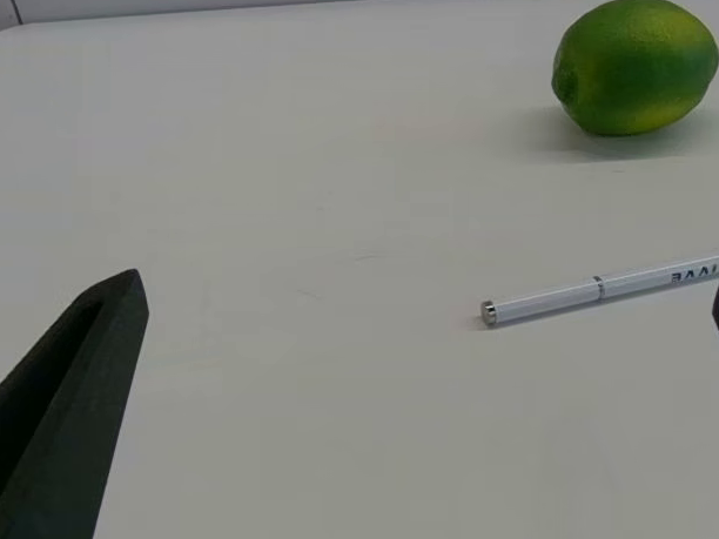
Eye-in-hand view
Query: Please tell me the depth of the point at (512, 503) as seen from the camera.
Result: Around 22.6 centimeters
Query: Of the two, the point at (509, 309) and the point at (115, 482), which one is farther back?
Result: The point at (509, 309)
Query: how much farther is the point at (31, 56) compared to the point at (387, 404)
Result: Around 29.6 centimeters
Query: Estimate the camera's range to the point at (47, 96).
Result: Around 49.9 centimeters
